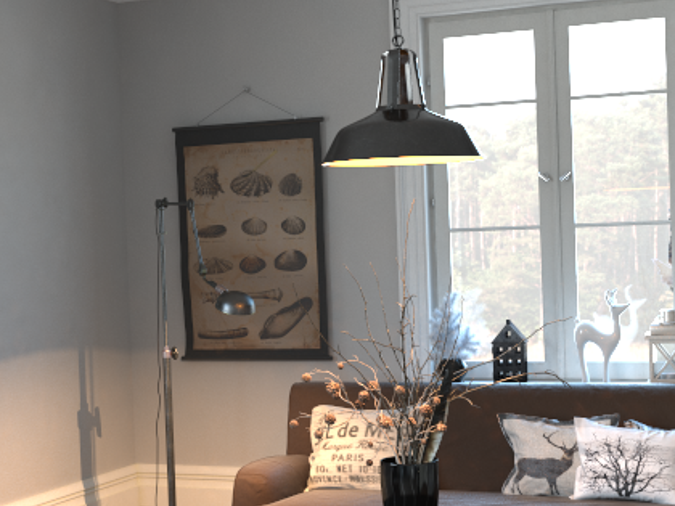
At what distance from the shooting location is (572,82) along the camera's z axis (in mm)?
6280

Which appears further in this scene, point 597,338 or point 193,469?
point 193,469

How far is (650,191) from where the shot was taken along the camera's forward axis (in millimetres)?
6167

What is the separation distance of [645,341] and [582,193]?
27.3 inches

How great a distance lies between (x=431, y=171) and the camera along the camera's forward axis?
6541mm

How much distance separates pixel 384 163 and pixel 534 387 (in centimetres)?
158

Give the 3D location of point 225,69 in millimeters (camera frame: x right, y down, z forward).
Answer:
(-538, -880, 6845)

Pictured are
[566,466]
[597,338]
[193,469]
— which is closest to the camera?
[566,466]

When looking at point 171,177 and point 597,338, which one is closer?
point 597,338

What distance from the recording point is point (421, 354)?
21.3 feet

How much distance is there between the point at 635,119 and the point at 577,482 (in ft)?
5.58

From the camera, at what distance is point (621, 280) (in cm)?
622

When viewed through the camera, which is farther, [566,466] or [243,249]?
[243,249]

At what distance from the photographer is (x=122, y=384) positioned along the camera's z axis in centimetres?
699

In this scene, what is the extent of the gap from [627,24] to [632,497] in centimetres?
211

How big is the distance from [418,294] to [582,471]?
1.42 meters

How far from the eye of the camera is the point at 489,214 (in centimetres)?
643

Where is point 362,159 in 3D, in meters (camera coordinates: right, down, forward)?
(0.08, -0.29, 4.52)

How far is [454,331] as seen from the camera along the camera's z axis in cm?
631

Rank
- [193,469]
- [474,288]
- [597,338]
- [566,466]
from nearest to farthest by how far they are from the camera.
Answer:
[566,466]
[597,338]
[474,288]
[193,469]

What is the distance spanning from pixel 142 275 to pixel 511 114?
6.56 ft

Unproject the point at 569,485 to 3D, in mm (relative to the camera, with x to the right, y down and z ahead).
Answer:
(873, 879, 5399)

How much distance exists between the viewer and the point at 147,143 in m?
7.01
